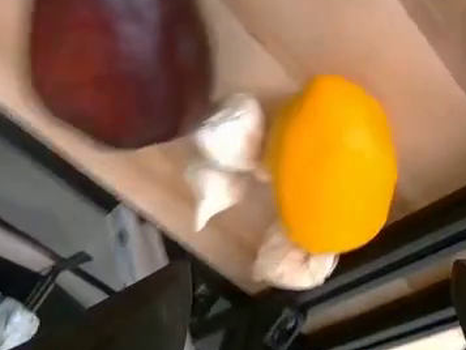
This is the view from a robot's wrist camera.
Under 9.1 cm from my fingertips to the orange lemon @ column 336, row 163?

yes

